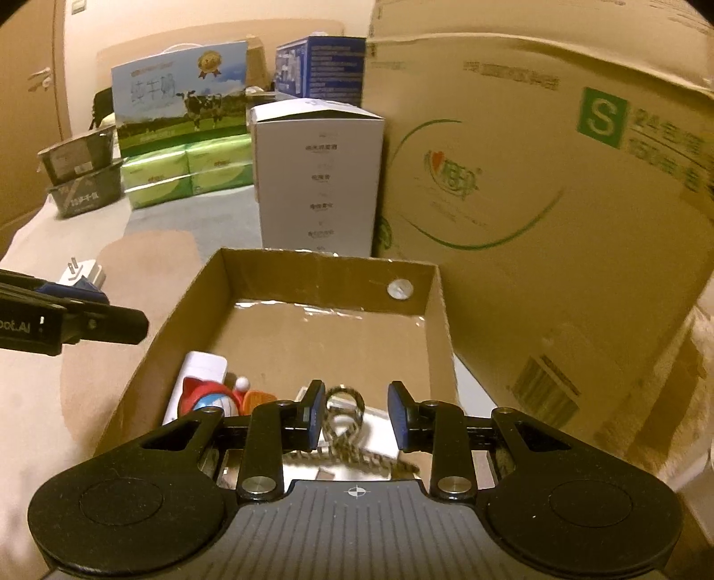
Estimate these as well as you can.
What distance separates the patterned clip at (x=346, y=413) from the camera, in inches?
Roughly 9in.
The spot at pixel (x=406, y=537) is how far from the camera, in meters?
Roughly 0.04m.
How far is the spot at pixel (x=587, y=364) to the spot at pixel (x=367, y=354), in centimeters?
Roughly 19cm.
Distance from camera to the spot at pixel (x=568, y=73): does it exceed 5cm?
Yep.
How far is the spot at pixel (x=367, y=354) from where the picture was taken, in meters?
Roughly 0.30m.
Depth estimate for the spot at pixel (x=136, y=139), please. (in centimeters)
Roughly 49cm.
